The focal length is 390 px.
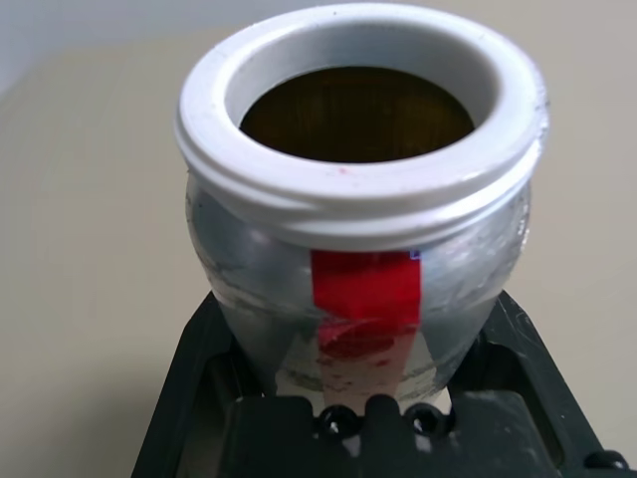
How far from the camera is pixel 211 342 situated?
84mm

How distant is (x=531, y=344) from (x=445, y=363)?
0.02 m

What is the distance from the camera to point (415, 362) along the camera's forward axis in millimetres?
72

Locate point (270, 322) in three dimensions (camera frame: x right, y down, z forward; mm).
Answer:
(-8, 13, 66)

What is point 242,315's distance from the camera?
0.07 metres

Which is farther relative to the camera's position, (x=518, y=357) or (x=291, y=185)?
(x=518, y=357)

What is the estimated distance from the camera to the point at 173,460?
64 mm

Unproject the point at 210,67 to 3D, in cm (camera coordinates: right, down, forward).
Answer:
(-1.9, -3.0, 6.6)

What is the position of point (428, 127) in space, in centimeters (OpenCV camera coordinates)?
(2.3, -2.4, 8.2)

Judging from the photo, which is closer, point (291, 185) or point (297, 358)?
point (291, 185)

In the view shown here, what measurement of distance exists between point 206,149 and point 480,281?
4.6 cm

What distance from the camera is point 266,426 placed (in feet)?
0.20

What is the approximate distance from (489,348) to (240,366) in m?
0.05

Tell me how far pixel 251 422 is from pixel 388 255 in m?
0.03

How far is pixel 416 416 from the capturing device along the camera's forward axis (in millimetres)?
63

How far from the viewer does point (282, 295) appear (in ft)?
0.20

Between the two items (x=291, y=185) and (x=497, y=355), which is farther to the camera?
(x=497, y=355)

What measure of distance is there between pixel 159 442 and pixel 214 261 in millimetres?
33

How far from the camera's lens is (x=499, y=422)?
0.06m

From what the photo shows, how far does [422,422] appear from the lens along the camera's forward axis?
0.06 meters
